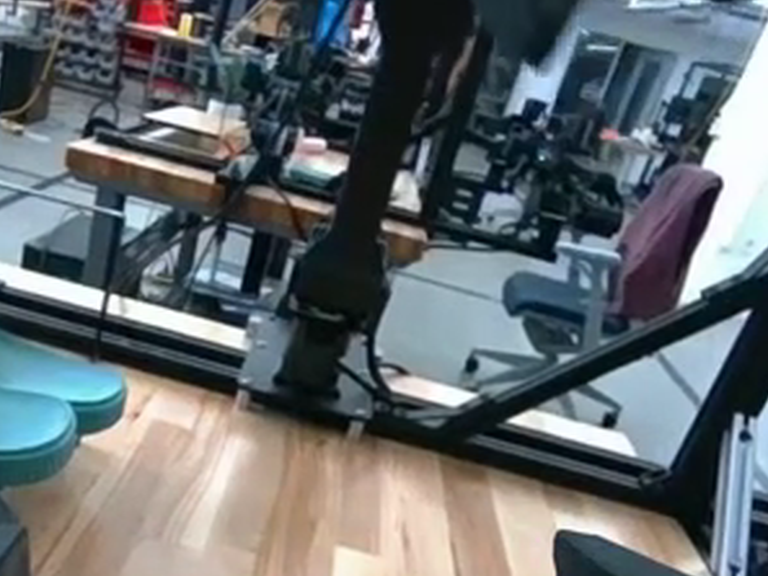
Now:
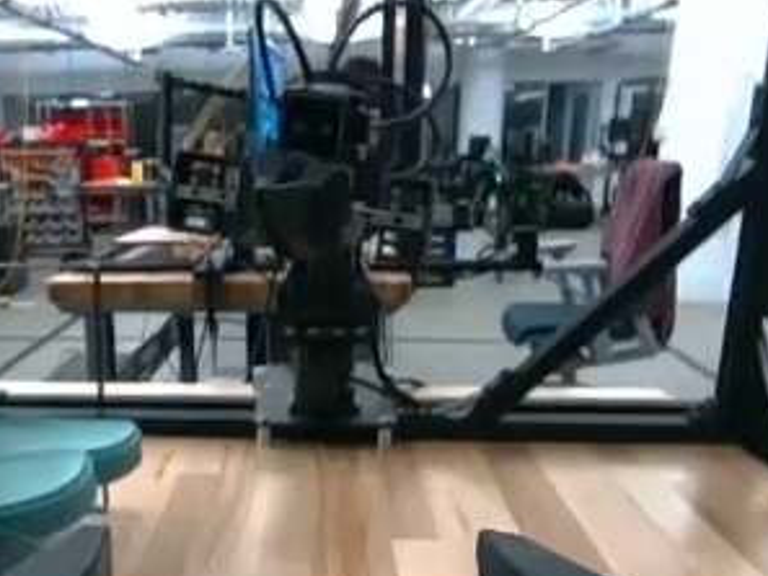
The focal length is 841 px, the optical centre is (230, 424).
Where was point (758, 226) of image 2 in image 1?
[761, 326]
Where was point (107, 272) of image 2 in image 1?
[129, 150]
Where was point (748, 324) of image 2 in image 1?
[721, 415]
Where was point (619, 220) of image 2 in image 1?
[646, 217]
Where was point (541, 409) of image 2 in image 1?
[510, 437]
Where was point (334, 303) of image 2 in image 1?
[344, 288]
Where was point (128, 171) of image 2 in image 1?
[175, 22]
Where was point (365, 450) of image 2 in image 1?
[334, 437]
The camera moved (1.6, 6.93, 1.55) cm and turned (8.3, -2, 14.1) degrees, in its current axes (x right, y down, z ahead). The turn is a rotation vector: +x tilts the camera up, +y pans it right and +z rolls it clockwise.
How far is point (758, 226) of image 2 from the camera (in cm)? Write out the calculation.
Match in image 1: (761, 326)
Lens distortion: small
Corrected for the turn = (761, 326) rotated by (-8.3, 2, -14.1) degrees = (767, 316)
Shift in y = 316 - 226 = 90 px
Pixels from centre = 316 - 424 = -108 px
Depth = (focal length * move down - pixels from centre * move ahead) / shift = (841 * 6.93 - (-108) * 1.55) / 90 = (5828.13 - (-167.4)) / 90 = 5995.53 / 90 = 66.6 cm
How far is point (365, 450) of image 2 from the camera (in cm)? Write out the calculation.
Match in image 1: (334, 437)
Lens distortion: small
Corrected for the turn = (334, 437) rotated by (-8.3, 2, -14.1) degrees = (380, 529)
Shift in y = 529 - 450 = 79 px
Pixels from centre = 529 - 424 = 105 px
Depth = (focal length * move down - pixels from centre * move ahead) / shift = (841 * 6.93 - 105 * 1.55) / 79 = (5828.13 - 162.75) / 79 = 5665.38 / 79 = 71.7 cm
